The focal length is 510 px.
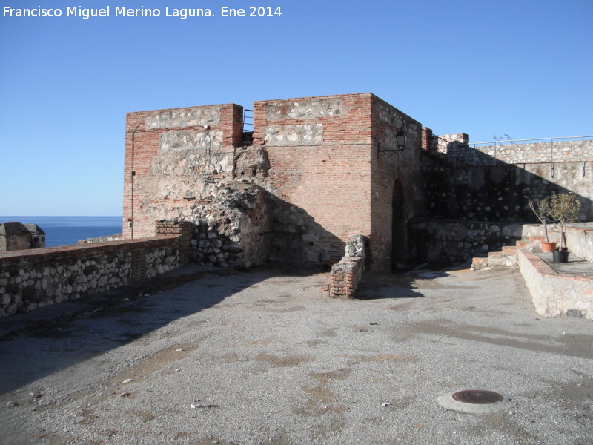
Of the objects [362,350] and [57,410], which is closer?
[57,410]

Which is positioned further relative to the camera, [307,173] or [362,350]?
[307,173]

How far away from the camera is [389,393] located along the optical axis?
450 centimetres

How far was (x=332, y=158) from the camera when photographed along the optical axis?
45.2 ft

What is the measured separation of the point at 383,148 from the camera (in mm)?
14344

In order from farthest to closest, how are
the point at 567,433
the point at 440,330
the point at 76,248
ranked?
the point at 76,248, the point at 440,330, the point at 567,433

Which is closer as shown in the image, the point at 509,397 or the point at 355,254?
the point at 509,397

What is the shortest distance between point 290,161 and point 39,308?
8242 millimetres

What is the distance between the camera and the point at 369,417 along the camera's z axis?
4004 mm

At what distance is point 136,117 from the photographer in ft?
52.7

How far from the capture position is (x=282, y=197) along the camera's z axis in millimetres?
14422

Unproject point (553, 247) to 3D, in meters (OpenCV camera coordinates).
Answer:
(5.79, 0.56, 11.55)

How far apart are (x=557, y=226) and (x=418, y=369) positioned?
35.6 ft

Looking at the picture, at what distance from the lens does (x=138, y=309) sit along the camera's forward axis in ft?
26.2

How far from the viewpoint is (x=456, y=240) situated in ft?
52.9

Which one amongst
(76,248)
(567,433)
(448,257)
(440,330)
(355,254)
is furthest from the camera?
(448,257)

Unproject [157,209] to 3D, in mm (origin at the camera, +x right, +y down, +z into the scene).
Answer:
(-4206, -393, 15516)

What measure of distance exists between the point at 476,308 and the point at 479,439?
516cm

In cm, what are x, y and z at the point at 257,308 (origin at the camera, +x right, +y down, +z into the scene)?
(-64, 141, 845)

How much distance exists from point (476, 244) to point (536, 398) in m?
12.1

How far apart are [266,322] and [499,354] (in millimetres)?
3165

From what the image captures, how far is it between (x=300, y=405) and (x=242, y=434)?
654 millimetres

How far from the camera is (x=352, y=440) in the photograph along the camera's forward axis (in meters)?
3.67
